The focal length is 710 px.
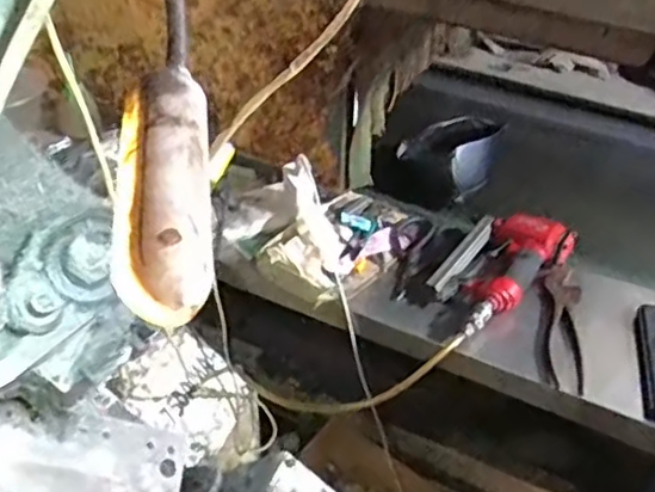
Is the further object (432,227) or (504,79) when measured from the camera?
(504,79)

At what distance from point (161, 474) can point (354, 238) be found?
602 millimetres

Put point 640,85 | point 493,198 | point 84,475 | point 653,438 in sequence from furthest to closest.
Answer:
point 493,198 > point 640,85 > point 653,438 > point 84,475

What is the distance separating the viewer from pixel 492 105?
4.250 feet

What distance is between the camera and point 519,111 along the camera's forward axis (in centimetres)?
127.9

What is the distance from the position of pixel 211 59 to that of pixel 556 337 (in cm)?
60.7

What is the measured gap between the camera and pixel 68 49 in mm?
1159

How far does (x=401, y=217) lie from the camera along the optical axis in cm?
105.7

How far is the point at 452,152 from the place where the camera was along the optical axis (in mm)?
1087

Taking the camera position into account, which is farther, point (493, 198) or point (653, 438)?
point (493, 198)

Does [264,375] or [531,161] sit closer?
[531,161]

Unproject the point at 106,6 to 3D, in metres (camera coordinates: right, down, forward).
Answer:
(-0.326, -0.353, 1.049)

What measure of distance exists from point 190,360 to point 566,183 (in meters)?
0.745

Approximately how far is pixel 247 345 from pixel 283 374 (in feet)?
0.317

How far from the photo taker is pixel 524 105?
1.276 metres

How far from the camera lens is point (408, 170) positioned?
112.5 centimetres

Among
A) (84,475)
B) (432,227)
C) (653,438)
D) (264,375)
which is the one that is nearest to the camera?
(84,475)

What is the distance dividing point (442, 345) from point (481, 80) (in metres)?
0.596

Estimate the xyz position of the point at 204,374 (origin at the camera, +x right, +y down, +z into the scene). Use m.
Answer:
(-0.174, 0.182, 1.009)

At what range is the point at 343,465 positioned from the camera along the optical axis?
1447 mm

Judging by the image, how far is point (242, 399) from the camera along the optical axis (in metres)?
1.029

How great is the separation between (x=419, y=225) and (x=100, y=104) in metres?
0.564

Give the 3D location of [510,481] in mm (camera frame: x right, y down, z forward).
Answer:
(347, 447, 1350)
